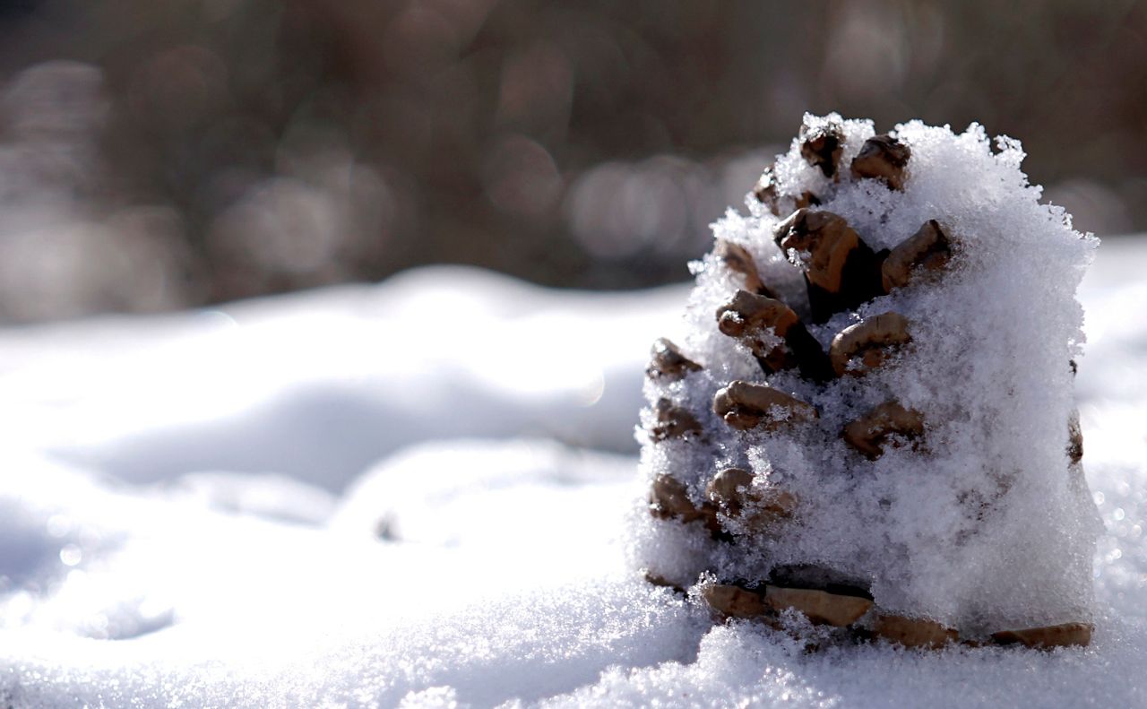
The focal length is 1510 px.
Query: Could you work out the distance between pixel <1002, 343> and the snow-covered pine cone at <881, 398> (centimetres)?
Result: 1.6 cm
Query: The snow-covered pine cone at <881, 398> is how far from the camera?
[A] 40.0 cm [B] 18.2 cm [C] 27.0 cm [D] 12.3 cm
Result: B
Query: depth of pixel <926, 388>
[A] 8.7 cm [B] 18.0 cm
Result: B
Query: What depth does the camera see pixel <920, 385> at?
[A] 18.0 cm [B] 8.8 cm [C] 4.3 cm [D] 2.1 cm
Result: A
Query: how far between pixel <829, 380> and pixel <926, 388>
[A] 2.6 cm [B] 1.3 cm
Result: B
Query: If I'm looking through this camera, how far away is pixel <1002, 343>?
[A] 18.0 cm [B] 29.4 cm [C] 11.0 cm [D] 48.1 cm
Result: A
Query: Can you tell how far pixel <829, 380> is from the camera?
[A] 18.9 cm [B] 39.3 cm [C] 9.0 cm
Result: A
